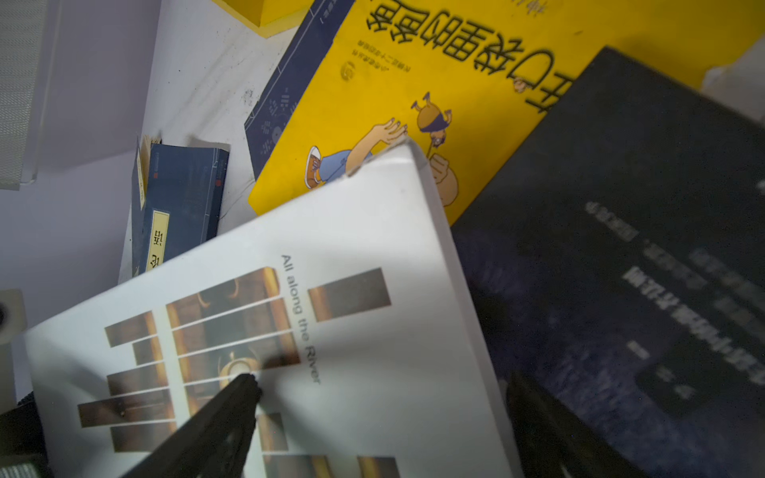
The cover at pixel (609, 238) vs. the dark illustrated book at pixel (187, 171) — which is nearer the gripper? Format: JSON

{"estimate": "cover"}

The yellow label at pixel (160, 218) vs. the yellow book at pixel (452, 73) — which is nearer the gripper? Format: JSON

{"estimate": "yellow book"}

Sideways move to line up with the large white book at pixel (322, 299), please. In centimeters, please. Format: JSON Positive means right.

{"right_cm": -1.6}

